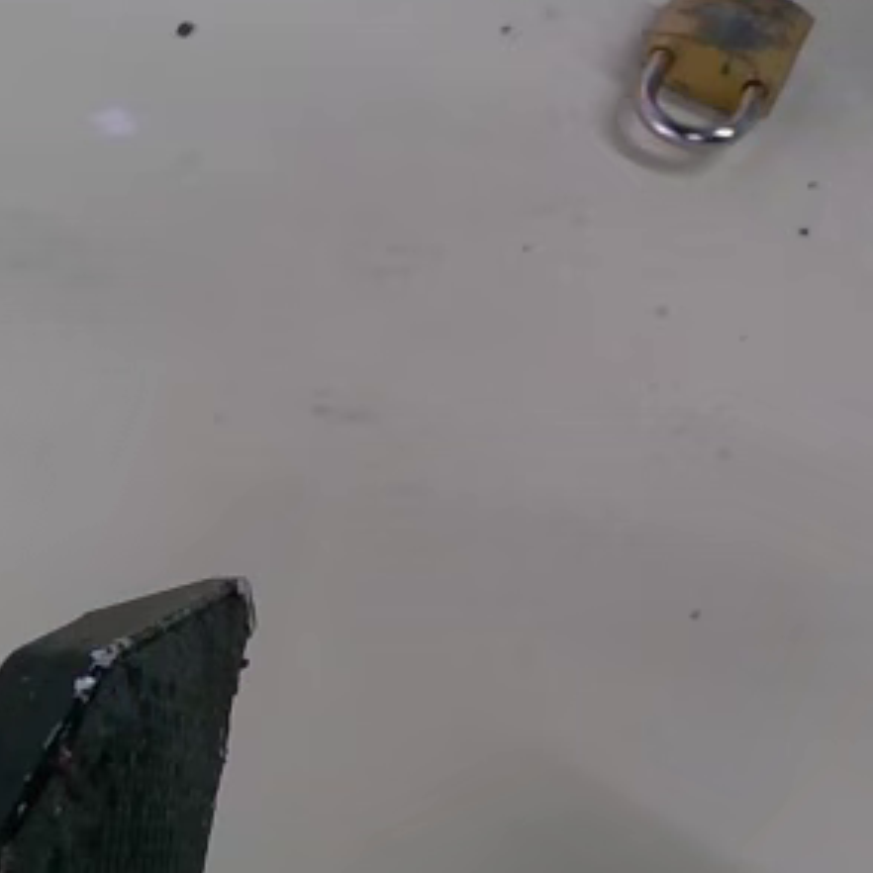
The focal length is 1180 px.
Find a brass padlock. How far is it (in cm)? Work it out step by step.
Location: (728, 37)
Opposite edges: (656, 19), (783, 83)
Size in the image = √((783 − 656)² + (83 − 19)²) = 142 px
Real size ≈ 2.3 cm
Depth = focal length × real size / size in the image = 1180 × 2.3 / 142 = 19.1 cm
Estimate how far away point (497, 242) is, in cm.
16.5
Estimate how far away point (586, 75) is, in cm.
18.6
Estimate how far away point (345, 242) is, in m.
0.160
